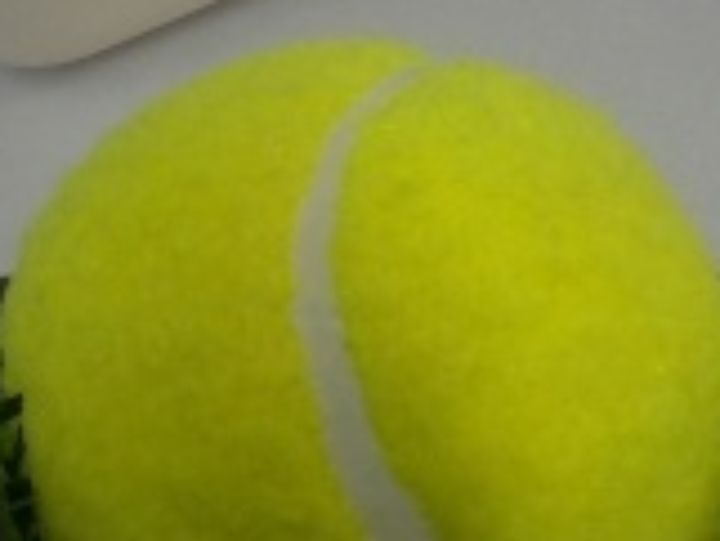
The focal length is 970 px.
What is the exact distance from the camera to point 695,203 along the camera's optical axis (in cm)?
22.5

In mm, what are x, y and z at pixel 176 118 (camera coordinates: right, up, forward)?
(-15, 12, 78)

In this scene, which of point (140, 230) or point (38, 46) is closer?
point (140, 230)

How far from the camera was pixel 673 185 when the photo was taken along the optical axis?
0.743 ft

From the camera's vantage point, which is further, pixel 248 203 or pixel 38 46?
pixel 38 46

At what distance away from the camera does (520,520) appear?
0.215 ft

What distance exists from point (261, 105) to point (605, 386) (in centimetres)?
3.3

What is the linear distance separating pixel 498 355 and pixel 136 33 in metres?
0.191

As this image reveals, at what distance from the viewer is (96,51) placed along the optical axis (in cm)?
23.4

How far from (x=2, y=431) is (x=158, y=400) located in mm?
20

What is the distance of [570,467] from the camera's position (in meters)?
0.067

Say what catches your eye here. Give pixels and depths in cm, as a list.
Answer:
- tennis ball [373,422]: 6.5 cm

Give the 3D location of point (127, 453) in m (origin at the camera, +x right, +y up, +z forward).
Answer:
(-0.017, -0.013, 0.067)

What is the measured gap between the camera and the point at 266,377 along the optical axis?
6.5cm

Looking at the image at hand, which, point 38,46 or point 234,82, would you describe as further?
point 38,46

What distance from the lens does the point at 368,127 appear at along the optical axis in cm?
7.3

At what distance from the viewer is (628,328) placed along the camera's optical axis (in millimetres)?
73
